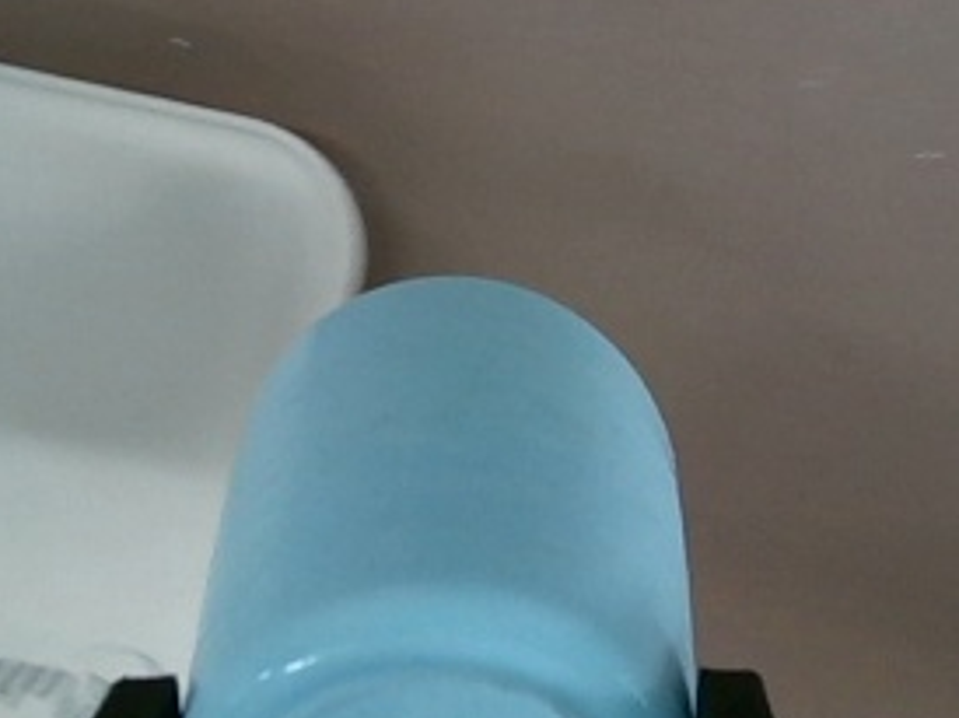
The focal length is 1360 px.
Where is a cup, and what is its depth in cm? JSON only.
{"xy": [446, 698], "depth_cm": 13.3}
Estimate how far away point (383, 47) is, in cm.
35.1
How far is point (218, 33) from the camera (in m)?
0.347
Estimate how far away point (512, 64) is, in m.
0.353
